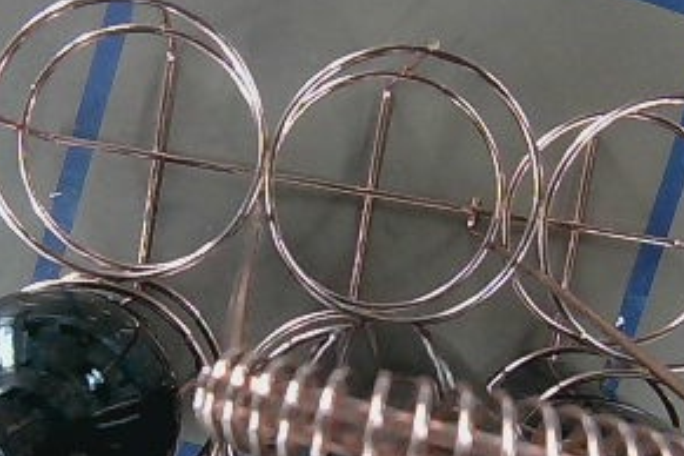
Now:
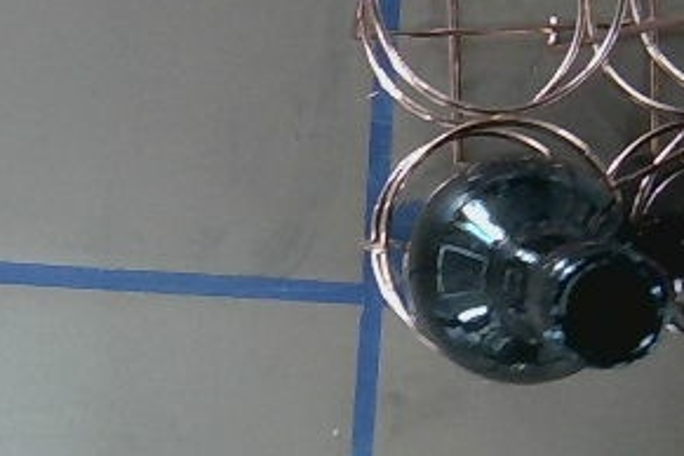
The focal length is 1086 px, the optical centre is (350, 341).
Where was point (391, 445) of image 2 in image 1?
out of view
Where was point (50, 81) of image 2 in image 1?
out of view
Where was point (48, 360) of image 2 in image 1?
out of view
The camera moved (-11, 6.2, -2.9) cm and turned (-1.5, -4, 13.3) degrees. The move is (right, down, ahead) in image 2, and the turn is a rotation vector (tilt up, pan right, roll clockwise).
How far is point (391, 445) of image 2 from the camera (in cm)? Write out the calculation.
In image 1: out of view, so can't triangulate
Estimated depth ≈ 49.5 cm
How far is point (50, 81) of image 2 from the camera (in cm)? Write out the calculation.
In image 1: out of view, so can't triangulate
Estimated depth ≈ 47.1 cm
